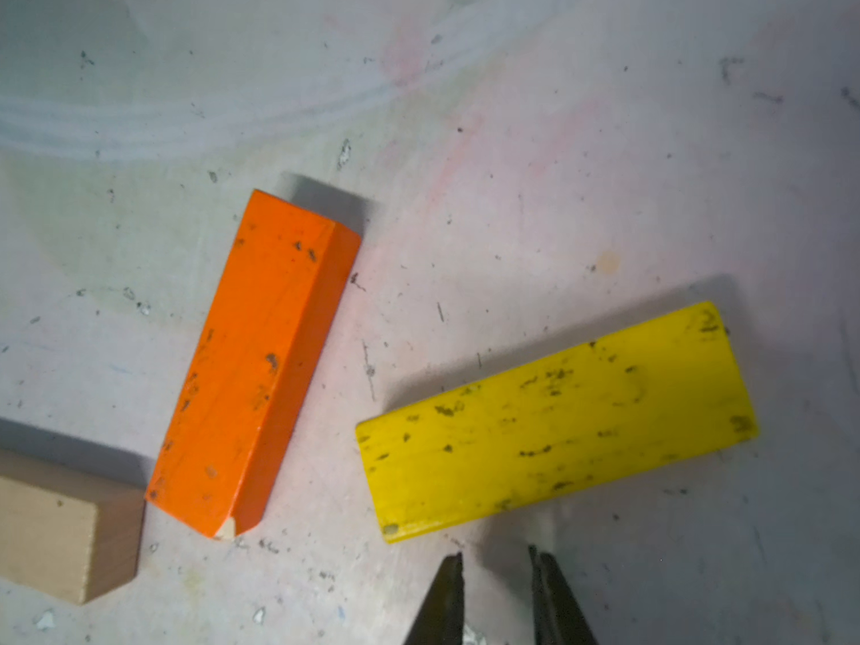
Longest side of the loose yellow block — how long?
Somewhere around 0.090 m.
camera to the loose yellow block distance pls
I'd estimate 0.090 m.
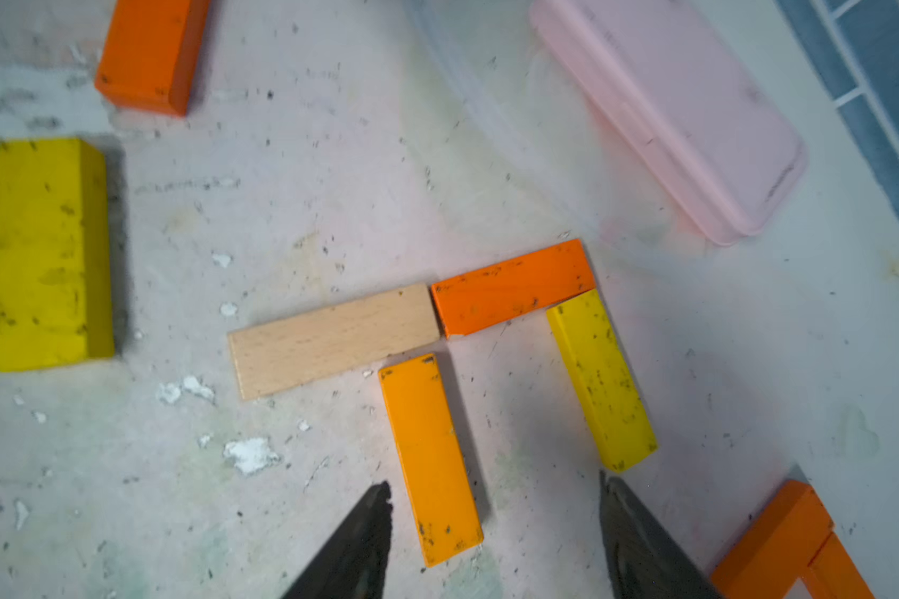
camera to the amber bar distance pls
I'd estimate 0.171 m.
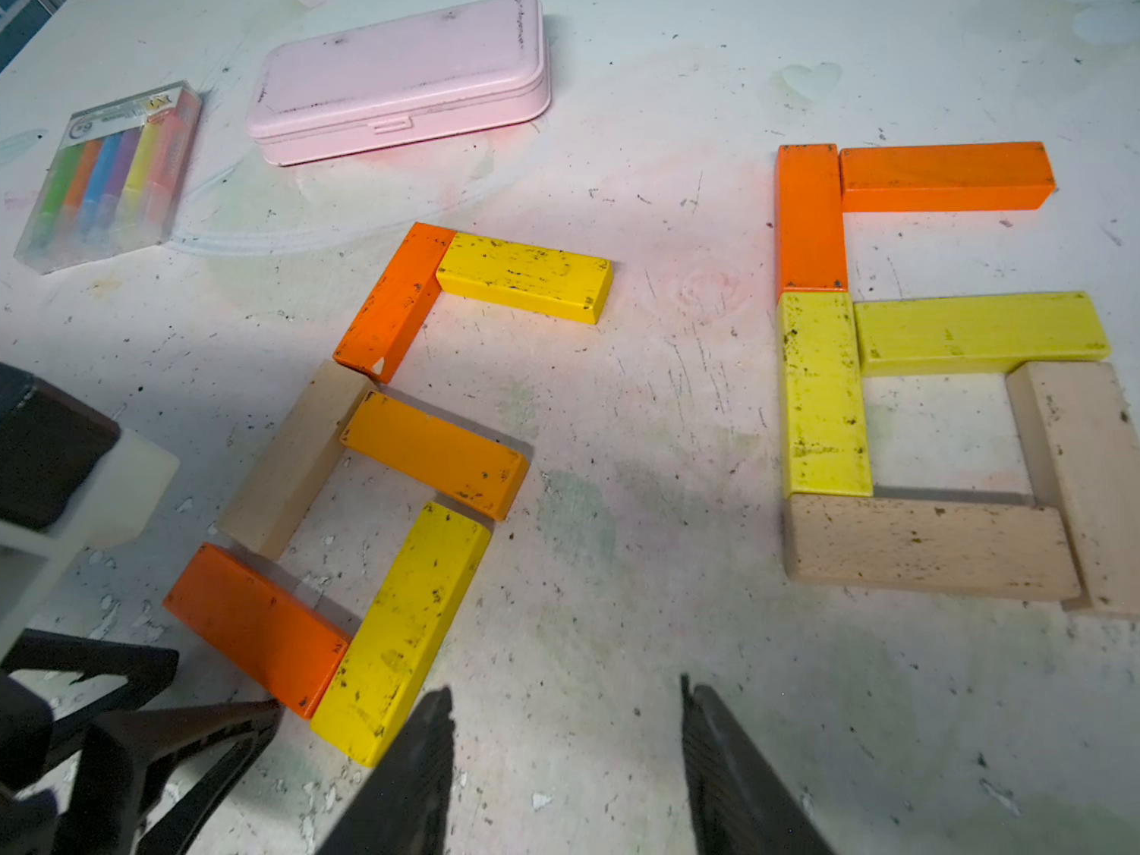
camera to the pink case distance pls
I'd estimate 0.324 m.
